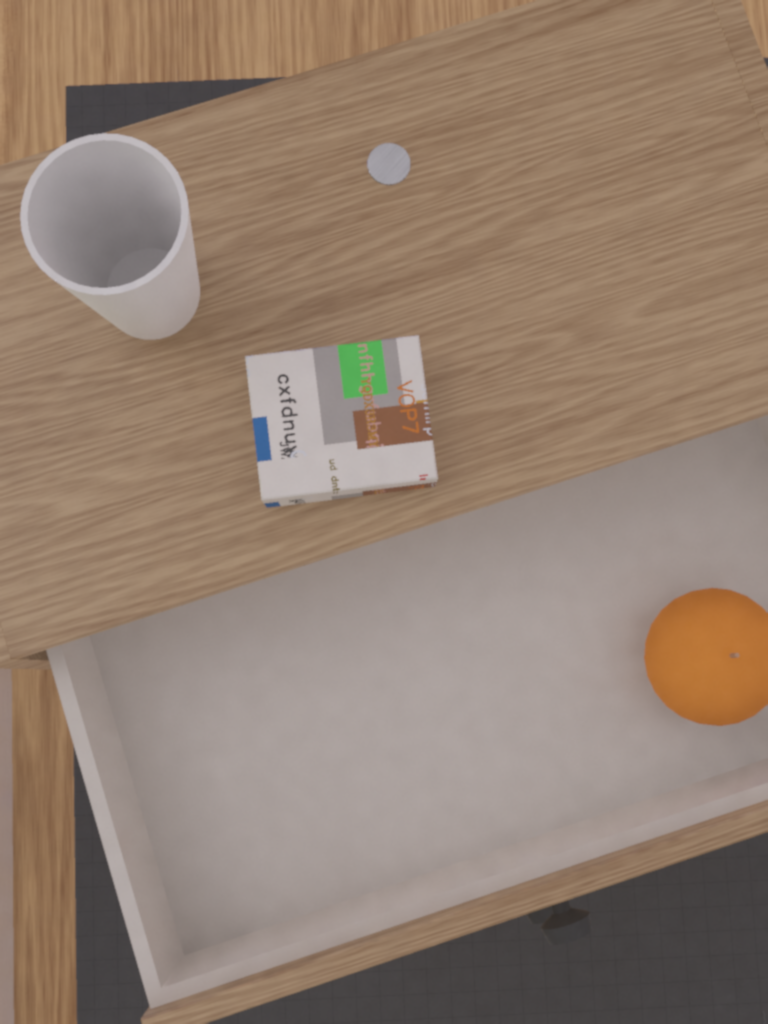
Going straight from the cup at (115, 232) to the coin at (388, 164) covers 15 cm.
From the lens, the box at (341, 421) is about 61 cm away.
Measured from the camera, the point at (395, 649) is 74 cm away.
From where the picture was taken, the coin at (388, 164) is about 66 cm away.
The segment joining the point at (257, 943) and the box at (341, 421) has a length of 29 cm.
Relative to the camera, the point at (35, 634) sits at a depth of 63 cm.
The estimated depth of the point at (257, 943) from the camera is 67 cm.
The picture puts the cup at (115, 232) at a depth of 62 cm.
